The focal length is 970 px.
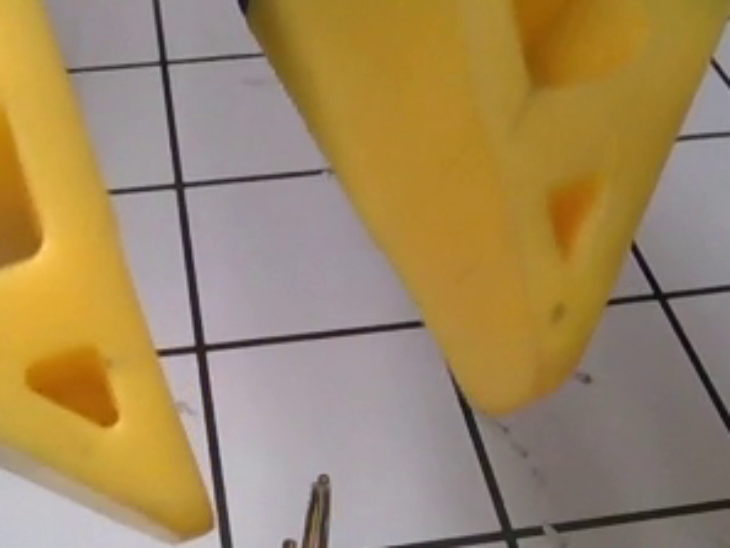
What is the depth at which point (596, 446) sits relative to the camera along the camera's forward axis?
379 millimetres

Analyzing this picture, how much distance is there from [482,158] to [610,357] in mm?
350

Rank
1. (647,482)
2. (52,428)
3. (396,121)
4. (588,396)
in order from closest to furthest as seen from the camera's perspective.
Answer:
(52,428), (396,121), (647,482), (588,396)

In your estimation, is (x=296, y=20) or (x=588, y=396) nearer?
(x=296, y=20)

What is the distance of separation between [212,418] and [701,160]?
11.08 inches

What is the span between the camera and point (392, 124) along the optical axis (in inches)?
3.49

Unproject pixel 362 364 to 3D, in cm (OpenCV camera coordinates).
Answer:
(-0.2, 3.7, 39.6)

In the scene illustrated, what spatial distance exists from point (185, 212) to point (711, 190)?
0.827 feet

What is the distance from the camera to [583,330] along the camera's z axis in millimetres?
77

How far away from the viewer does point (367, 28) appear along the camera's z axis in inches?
3.44

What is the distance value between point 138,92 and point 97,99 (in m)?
0.022

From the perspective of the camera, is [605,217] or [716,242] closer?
[605,217]

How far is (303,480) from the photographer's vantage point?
357 millimetres

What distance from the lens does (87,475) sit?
0.064 metres

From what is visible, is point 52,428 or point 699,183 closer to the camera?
point 52,428

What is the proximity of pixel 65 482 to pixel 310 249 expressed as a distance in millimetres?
373

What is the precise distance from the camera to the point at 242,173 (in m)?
0.468

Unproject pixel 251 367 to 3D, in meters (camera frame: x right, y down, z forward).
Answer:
(-0.046, 0.038, 0.390)

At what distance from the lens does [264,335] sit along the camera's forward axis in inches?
15.82

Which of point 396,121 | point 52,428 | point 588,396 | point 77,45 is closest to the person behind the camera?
point 52,428

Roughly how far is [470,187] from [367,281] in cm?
35.0

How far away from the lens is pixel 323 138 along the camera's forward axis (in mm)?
107

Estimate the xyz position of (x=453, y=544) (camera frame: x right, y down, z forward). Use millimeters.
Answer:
(31, 96, 345)
